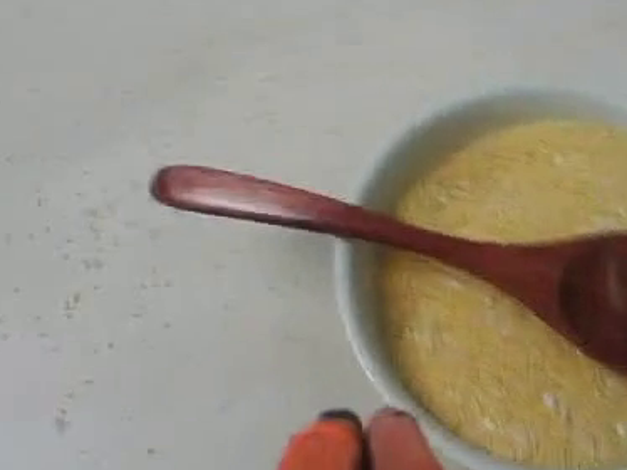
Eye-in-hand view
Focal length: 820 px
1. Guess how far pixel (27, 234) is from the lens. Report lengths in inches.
Approximately 13 in.
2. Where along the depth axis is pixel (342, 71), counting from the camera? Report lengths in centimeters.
Looks like 34 cm.
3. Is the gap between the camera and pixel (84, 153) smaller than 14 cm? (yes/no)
no
